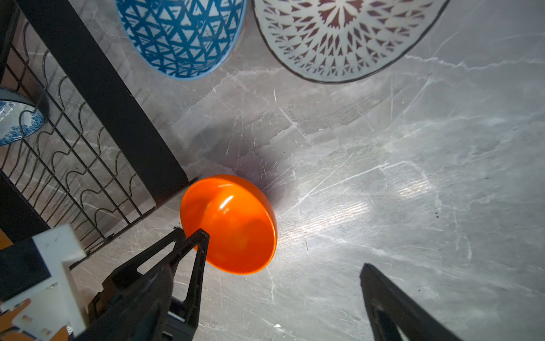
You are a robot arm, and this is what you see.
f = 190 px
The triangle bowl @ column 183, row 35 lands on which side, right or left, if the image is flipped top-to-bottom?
left

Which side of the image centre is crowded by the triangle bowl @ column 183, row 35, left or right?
left

